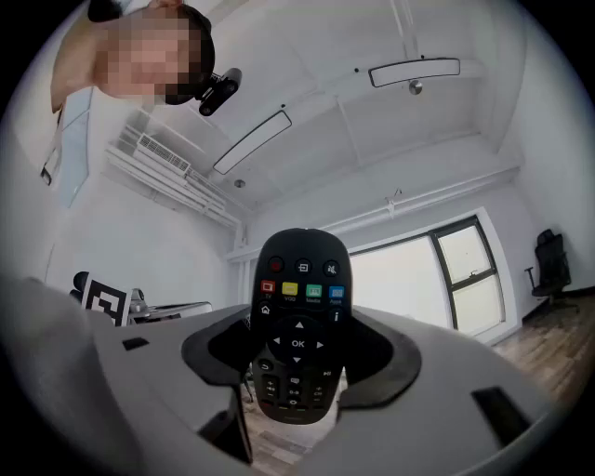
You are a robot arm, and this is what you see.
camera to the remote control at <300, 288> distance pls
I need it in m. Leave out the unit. 0.1
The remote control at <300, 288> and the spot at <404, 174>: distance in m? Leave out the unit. 2.5
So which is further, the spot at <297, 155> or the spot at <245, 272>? spot at <245, 272>
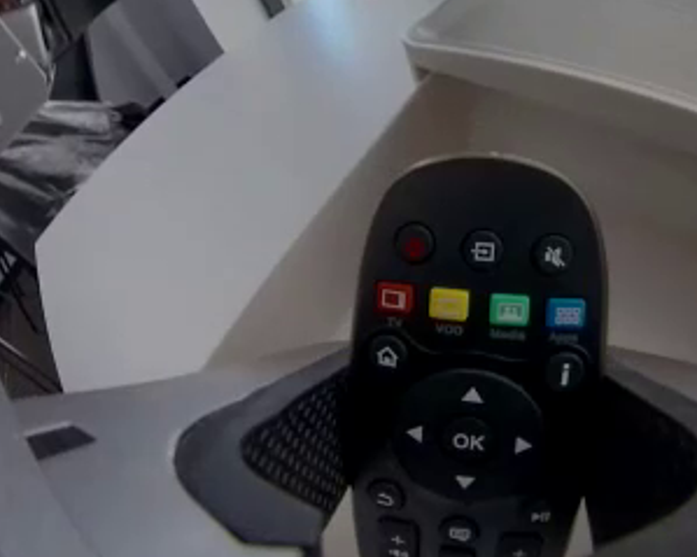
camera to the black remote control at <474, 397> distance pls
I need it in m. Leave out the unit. 0.1
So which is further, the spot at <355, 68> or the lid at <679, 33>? spot at <355, 68>
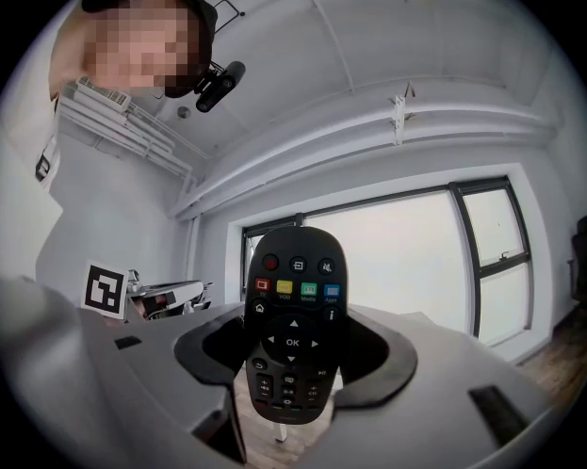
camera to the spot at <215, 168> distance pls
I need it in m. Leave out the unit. 2.2
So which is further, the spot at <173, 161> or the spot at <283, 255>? spot at <173, 161>
